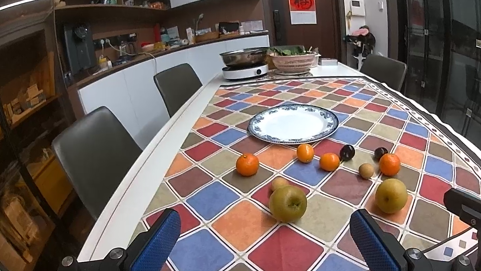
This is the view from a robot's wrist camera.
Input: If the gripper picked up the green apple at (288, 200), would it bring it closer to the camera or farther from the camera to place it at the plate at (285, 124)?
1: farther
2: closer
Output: 1
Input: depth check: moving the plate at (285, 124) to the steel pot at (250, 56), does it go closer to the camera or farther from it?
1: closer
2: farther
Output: 2
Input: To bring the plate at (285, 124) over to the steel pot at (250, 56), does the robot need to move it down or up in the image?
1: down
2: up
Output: 2
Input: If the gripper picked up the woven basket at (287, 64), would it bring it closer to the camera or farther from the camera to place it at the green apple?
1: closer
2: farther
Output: 1
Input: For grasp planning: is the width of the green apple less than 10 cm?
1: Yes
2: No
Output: 1
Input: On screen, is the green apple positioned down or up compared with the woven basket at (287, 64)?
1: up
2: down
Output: 2
